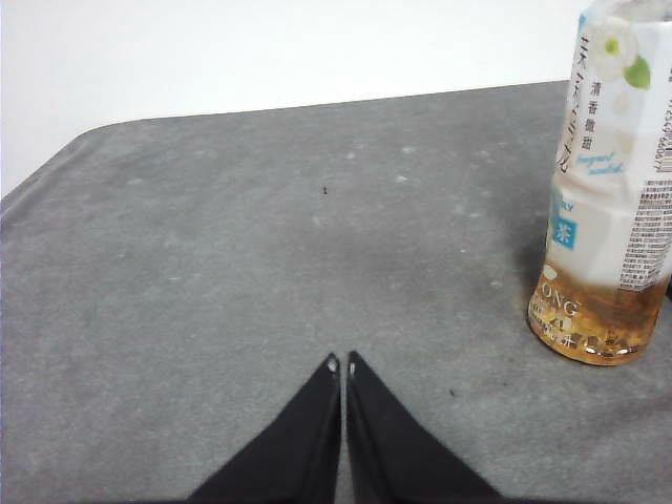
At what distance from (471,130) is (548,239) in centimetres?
35.4

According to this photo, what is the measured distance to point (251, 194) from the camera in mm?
502

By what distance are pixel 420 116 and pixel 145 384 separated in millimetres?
502

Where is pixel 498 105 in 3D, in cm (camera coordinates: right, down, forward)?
(21.1, -20.3, 65.8)

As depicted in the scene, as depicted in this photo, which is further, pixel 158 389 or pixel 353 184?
pixel 353 184

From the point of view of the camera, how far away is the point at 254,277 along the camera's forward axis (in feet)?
1.237

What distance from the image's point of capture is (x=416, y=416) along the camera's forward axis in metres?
0.257

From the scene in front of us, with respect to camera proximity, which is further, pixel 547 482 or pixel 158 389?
pixel 158 389

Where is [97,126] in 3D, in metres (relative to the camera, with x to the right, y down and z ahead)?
(-0.383, -0.196, 0.743)

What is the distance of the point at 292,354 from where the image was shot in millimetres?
303

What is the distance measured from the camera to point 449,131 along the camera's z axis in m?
0.596

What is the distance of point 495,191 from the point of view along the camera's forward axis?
0.457 m

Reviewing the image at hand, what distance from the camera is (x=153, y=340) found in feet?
1.073

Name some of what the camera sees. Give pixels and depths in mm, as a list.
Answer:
- pale bottle [615,189]: 217 mm

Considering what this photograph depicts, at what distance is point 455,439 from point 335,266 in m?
0.173

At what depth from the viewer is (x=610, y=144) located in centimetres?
20.9

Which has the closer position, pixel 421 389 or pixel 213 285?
pixel 421 389

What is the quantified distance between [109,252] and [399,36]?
484 millimetres
